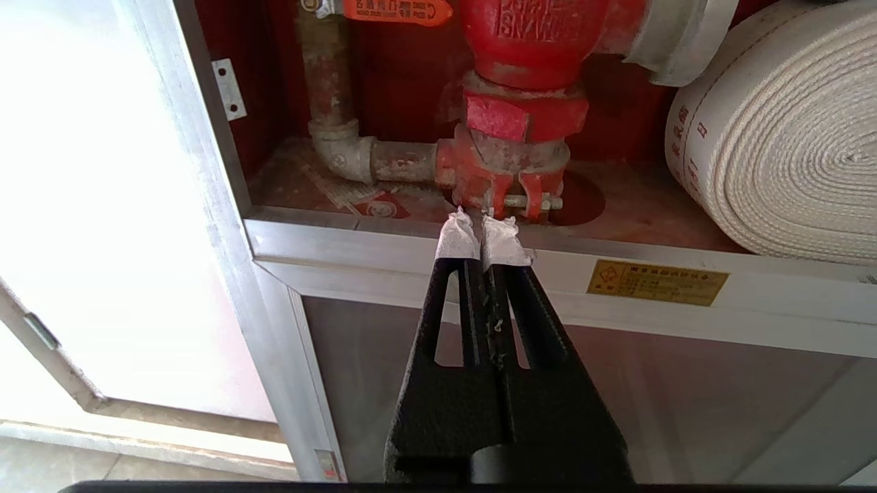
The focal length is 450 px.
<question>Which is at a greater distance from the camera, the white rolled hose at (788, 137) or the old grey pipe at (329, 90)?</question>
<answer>old grey pipe</answer>
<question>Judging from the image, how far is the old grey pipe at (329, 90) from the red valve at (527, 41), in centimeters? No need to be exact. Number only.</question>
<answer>16</answer>
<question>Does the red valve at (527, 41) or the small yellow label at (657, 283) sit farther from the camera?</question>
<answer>small yellow label</answer>
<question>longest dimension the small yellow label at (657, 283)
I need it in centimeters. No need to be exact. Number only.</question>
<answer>9</answer>
